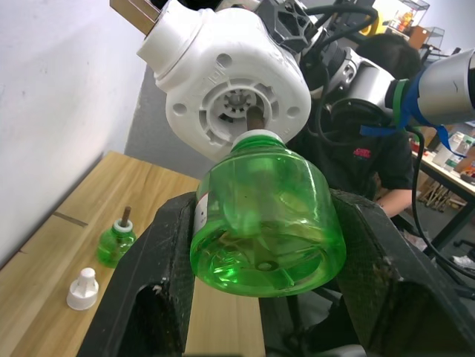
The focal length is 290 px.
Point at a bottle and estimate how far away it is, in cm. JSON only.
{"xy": [260, 222], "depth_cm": 6.6}
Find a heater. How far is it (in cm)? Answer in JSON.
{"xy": [229, 81], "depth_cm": 11.0}
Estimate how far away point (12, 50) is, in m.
0.259
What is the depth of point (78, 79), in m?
0.396
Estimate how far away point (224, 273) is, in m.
0.081
